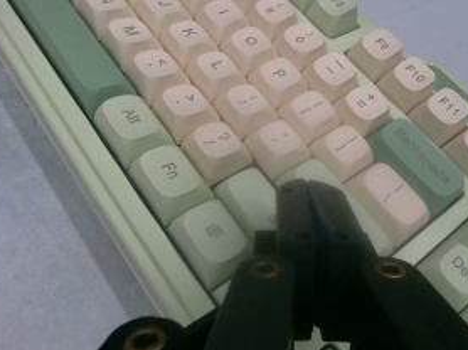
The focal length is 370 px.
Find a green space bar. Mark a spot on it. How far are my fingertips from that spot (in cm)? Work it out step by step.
Where the fingertips would meet: at (305, 223), depth ≈ 11.2 cm
Green space bar: at (88, 71), depth ≈ 12.1 cm
Ahead = object depth - fingertip depth = 12.1 - 11.2 = 0.9 cm
Right of the fingertips ≈ -7.2 cm
Down from the fingertips ≈ -5.0 cm
Distance = √(ahead² + right² + down²) = √(0.9² + (-7.2)² + (-5.0)²) = 8.8 cm
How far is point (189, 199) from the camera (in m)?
0.107
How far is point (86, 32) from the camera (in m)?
0.130
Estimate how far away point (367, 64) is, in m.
0.149
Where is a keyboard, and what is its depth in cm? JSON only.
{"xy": [204, 100], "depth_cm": 12.5}
